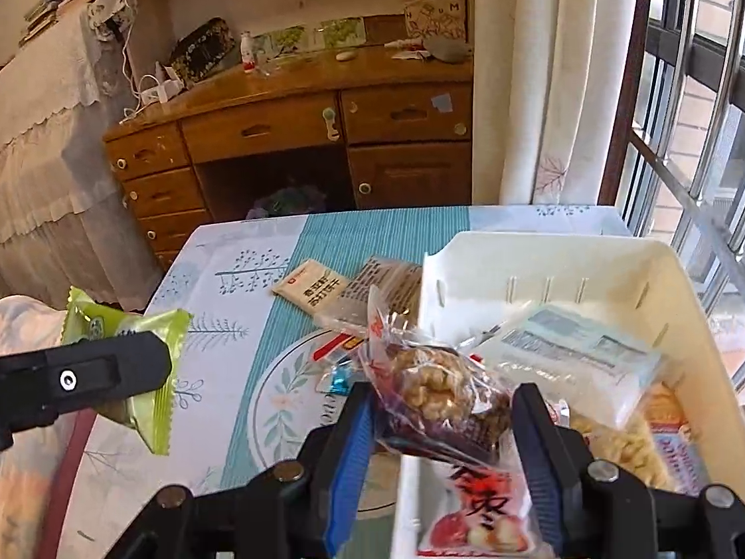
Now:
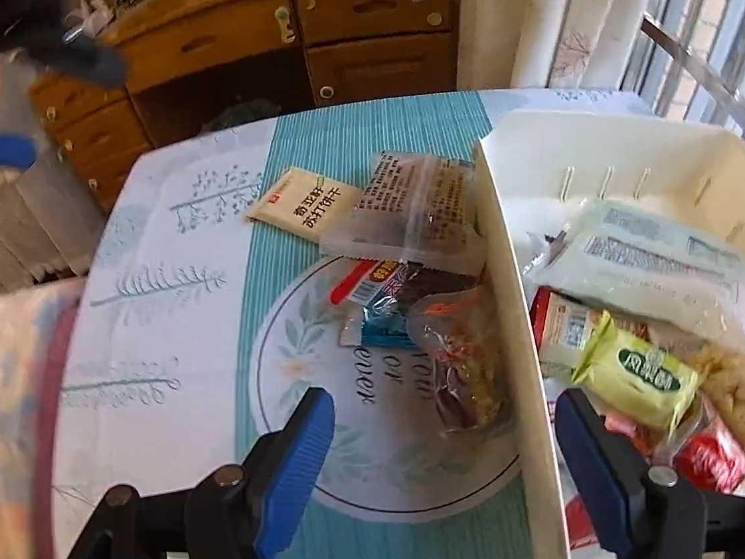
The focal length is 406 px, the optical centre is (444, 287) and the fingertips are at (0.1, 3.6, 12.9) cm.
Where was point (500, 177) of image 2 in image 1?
[449, 282]
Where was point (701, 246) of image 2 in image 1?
[611, 342]
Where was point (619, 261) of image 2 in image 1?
[524, 348]
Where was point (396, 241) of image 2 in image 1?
[363, 323]
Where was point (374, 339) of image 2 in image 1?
[339, 390]
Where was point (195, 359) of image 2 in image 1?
[215, 384]
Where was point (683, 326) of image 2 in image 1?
[563, 402]
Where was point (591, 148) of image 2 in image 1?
[533, 261]
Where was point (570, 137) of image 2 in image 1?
[513, 252]
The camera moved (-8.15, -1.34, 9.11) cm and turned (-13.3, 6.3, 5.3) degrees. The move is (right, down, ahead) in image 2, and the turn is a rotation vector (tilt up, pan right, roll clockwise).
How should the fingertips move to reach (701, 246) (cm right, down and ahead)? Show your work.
In image 1: (611, 342)
Lens distortion: too large to triangulate
Depth by eye: about 25.3 cm
Right of the camera: about 18.8 cm
Down from the camera: about -3.0 cm
From the fingertips = (right, down, depth) - fingertips = (18.8, -3.0, 25.3) - (0.1, 3.6, 12.9) = (18.7, -6.6, 12.4) cm
Between the fingers? no
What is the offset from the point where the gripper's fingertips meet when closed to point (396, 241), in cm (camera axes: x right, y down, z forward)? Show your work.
In image 1: (363, 323)
Lens distortion: small
Corrected for the turn = (363, 323) rotated by (13.3, -6.3, -5.3) degrees = (314, 238)
Disparity in x = 314 - 396 = -82 px
Pixels from centre = 314 - 444 = -130 px
Depth = (focal length * move right - pixels from centre * move ahead) / disparity = (406 * (-8.15) - (-130) * 9.11) / (-82) = (-3308.9 - (-1184.3)) / (-82) = -2124.6 / (-82) = 25.9 cm
Right of the camera = (x - centre x) * depth / focal length = (396 - 444) * 25.9 / 406 = -3.1 cm
Down from the camera = (y - centre y) * depth / focal length = (241 - 287) * 25.9 / 406 = -2.9 cm
From the fingertips = (right, down, depth) - fingertips = (-3.1, -2.9, 25.9) - (0.1, 3.6, 12.9) = (-3.2, -6.5, 13.0) cm
Between the fingers? no
